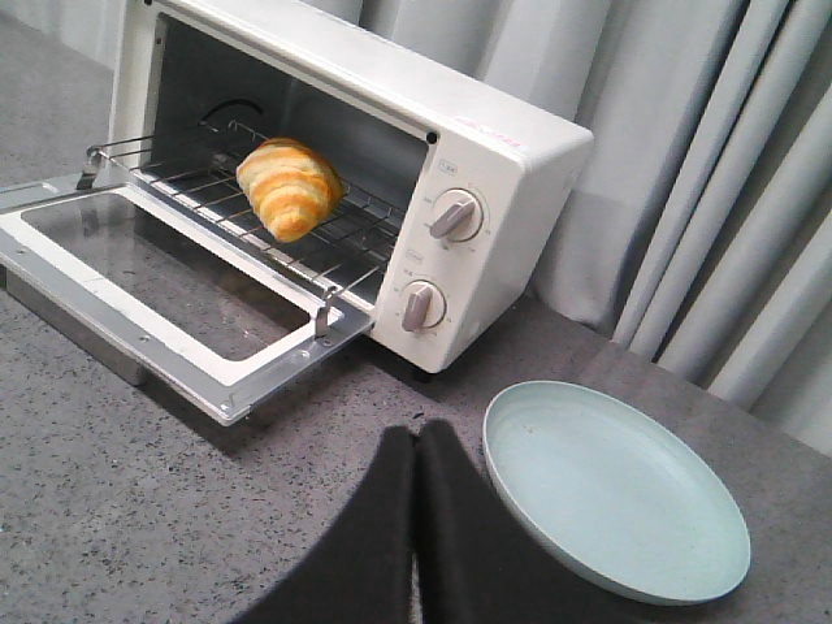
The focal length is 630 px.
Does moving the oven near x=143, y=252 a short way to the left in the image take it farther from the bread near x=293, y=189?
Yes
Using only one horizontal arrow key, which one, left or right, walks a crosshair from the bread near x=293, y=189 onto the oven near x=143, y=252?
Left
